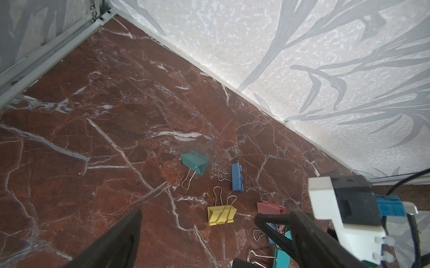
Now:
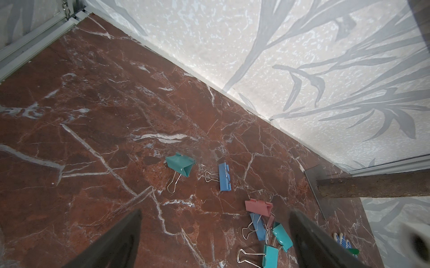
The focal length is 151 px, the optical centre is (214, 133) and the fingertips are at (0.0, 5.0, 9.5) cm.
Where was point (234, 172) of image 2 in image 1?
[247, 173]
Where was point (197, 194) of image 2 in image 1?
[210, 193]
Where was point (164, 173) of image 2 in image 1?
[179, 170]
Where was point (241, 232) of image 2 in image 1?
[252, 233]
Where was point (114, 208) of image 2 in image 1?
[132, 200]
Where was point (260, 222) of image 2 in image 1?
[272, 225]
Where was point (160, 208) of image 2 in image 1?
[174, 203]
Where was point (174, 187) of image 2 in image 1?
[188, 184]
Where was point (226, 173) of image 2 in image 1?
[239, 173]
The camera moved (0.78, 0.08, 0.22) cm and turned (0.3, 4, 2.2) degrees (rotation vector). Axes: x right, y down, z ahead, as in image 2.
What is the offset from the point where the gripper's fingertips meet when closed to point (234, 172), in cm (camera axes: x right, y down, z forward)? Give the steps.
Same point in image 1: (247, 173)
Lens distortion: small
With the camera's turn undone = (247, 173) rotated by (-0.3, -4, -2.2) degrees = (238, 172)
Shift in x = 238 - 234 = 4 px, too small to triangulate
Depth ≈ 34.5 cm
Right of the camera ≈ 4.7 cm
Down from the camera ≈ 8.6 cm
From the fingertips = (right, down, depth) - fingertips = (4.7, 8.6, 34.5) - (0.0, 5.0, 9.5) = (4.7, 3.6, 25.0) cm
Between the fingers? no
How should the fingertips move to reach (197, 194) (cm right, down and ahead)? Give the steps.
Same point in image 1: (210, 193)
Lens distortion: small
With the camera's turn undone = (210, 193) rotated by (-0.3, -4, -2.2) degrees = (202, 194)
Shift in x = 202 - 197 = 5 px, too small to triangulate
Depth ≈ 27.9 cm
Right of the camera ≈ -3.0 cm
Down from the camera ≈ 10.7 cm
From the fingertips = (right, down, depth) - fingertips = (-3.0, 10.7, 27.9) - (0.0, 5.0, 9.5) = (-3.0, 5.7, 18.4) cm
Between the fingers? no
